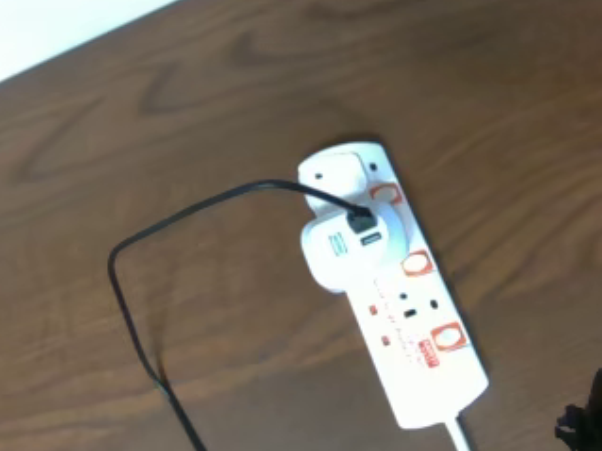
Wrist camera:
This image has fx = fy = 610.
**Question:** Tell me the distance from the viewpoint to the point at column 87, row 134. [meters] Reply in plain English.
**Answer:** The z-distance from the camera to the point at column 87, row 134 is 0.544 m.

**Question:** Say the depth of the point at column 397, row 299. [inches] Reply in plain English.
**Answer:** The z-distance from the camera to the point at column 397, row 299 is 17.2 in.

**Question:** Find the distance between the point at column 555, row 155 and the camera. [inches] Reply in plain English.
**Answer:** The distance from the camera to the point at column 555, row 155 is 18.6 in.

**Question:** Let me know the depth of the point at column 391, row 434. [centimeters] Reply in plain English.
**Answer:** Along the camera's viewing axis, the point at column 391, row 434 is 43.5 cm out.

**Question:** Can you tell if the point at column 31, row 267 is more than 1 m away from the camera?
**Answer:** nope

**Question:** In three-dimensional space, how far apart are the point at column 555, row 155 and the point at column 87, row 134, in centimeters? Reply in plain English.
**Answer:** The distance separating the point at column 555, row 155 and the point at column 87, row 134 is roughly 39.2 cm.

